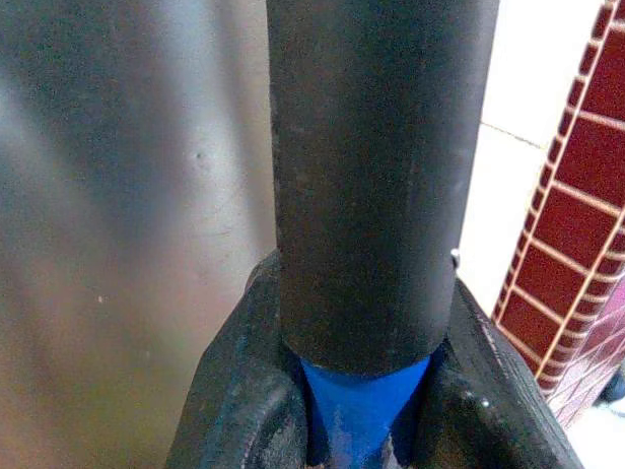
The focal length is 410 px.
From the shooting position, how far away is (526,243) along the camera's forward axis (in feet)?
0.962

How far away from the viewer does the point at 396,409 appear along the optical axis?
63mm

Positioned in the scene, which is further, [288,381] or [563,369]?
[563,369]

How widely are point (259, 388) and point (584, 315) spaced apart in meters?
0.279

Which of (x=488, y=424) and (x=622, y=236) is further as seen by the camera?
(x=622, y=236)

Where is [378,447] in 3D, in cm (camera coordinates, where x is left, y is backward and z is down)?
(-1.1, -6.6, 3.4)

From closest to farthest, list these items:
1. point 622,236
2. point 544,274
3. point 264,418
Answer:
point 264,418 < point 622,236 < point 544,274

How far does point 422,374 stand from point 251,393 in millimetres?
26

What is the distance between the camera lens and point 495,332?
0.222 feet

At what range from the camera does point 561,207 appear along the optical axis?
0.844 feet

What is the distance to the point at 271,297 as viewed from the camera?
2.74 inches

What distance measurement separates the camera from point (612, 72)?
8.20 inches

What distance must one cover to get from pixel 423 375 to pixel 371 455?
0.054 ft

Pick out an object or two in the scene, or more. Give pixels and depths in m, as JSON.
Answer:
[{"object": "blue broom shaft", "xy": [360, 406], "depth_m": 0.061}]

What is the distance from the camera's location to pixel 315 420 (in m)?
0.065

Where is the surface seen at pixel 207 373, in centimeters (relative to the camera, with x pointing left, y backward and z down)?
(1.5, -6.1, 2.0)

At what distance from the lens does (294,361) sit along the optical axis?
0.061 meters

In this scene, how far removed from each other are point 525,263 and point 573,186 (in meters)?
0.074
